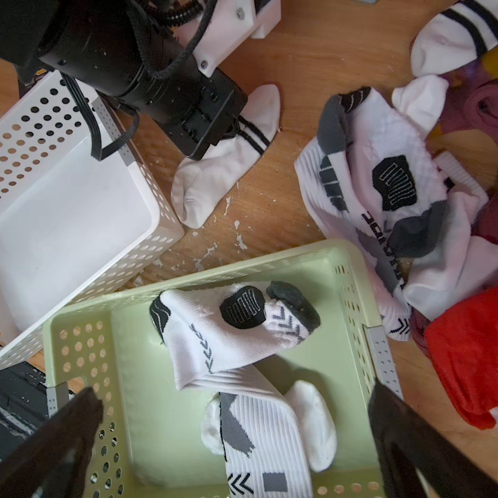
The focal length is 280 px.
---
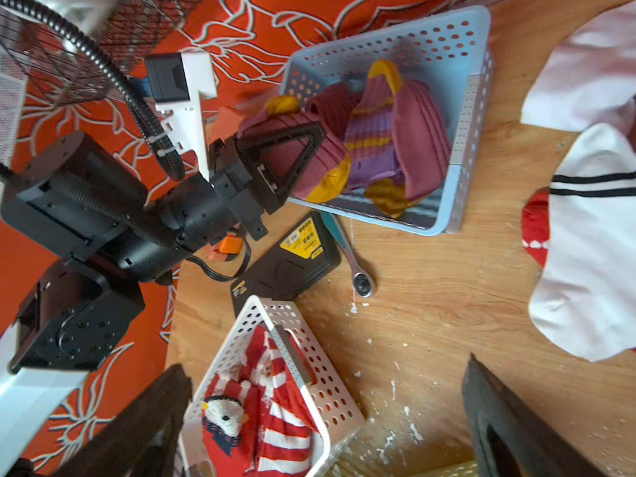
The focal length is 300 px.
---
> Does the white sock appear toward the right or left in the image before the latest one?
right
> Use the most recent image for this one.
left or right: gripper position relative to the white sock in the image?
left
